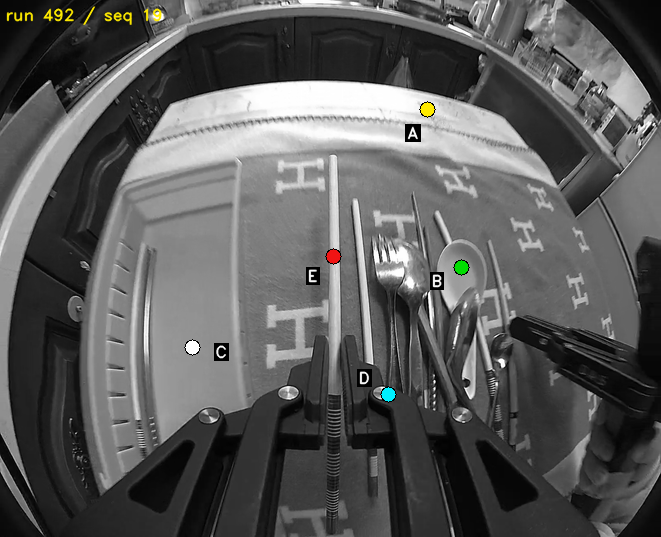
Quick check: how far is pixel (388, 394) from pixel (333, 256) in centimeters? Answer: About 8.4 cm
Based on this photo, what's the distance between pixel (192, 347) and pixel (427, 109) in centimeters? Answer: About 44.5 cm
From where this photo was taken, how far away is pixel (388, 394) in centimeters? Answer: About 7.9 cm
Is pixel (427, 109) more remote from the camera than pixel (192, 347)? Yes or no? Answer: Yes
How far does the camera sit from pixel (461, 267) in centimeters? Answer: About 18.4 cm
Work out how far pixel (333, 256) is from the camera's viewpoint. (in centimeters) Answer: About 14.2 cm
